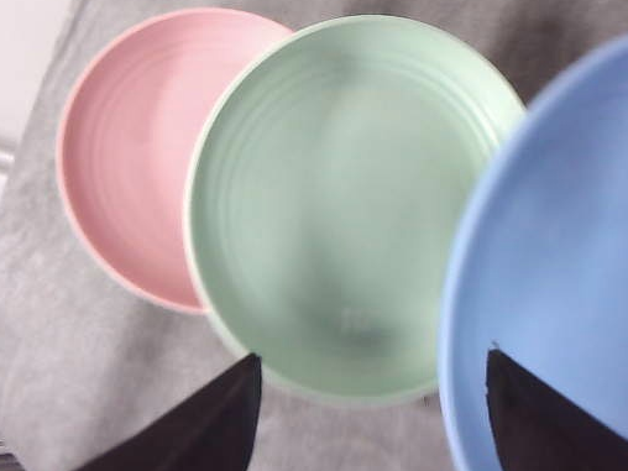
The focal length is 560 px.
shift to point the jaws at the pink plate at (136, 109): 0.16 meters left, 0.02 meters up.
jaw tip to the green plate at (343, 152) distance: 0.21 meters.
forward reach from the fingertips to the pink plate at (136, 109): 0.28 meters.
